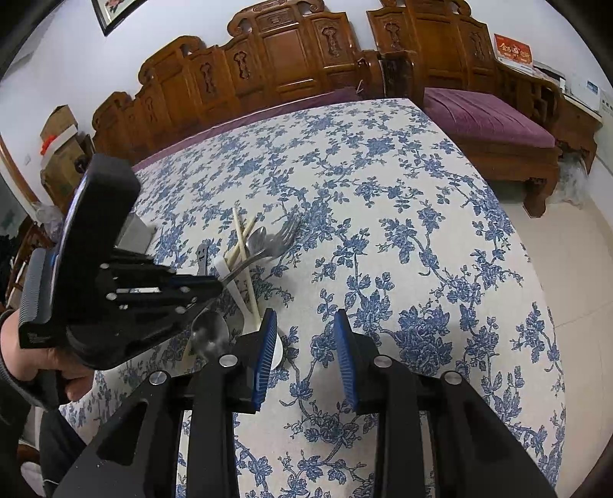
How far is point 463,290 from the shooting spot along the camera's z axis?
17.4 cm

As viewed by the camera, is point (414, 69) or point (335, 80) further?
point (335, 80)

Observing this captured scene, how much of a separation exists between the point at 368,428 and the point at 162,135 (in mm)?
1740

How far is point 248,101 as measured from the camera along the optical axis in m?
1.049

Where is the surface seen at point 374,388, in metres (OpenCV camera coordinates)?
(0.023, 0.044, 0.069)

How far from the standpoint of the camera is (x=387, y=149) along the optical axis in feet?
1.079

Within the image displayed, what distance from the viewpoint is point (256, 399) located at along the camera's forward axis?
0.220 ft

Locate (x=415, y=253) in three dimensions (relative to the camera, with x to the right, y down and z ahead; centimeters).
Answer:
(10.6, -0.5, 21.0)

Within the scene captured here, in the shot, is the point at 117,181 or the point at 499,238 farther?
the point at 499,238

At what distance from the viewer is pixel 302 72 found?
0.921 metres

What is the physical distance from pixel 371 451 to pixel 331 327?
108 millimetres

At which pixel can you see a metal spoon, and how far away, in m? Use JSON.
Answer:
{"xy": [258, 235], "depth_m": 0.250}

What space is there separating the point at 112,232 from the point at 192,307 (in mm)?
87

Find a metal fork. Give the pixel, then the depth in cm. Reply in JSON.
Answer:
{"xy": [276, 245], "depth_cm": 25.9}

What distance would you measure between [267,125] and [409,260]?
0.509 metres

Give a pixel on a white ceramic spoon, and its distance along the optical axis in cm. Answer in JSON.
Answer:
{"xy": [245, 315], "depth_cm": 21.7}

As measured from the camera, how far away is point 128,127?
3.815ft

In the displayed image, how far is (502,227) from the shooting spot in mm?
195

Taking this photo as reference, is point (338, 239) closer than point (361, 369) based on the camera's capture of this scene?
No

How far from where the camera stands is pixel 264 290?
0.754 feet
